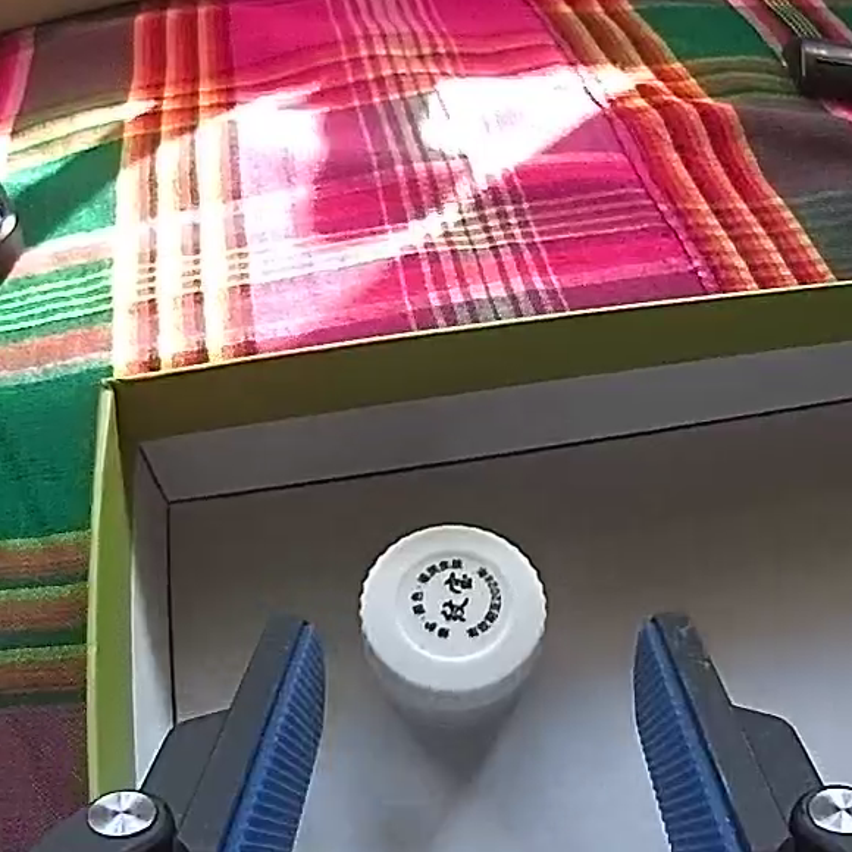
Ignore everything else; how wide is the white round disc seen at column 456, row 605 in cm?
2.6 centimeters.
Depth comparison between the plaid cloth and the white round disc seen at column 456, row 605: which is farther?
The plaid cloth.
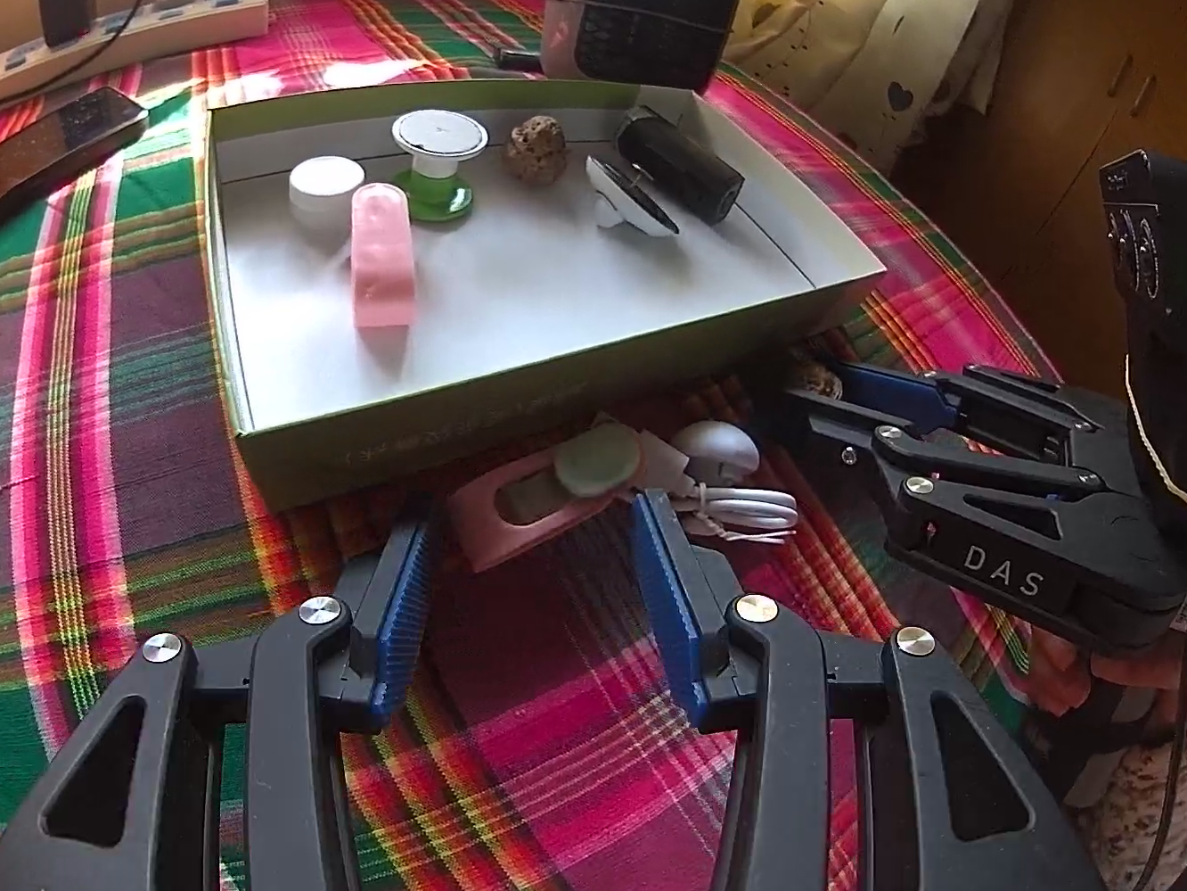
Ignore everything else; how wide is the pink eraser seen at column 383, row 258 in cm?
1.8 centimeters.
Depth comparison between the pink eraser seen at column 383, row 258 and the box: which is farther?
The box.
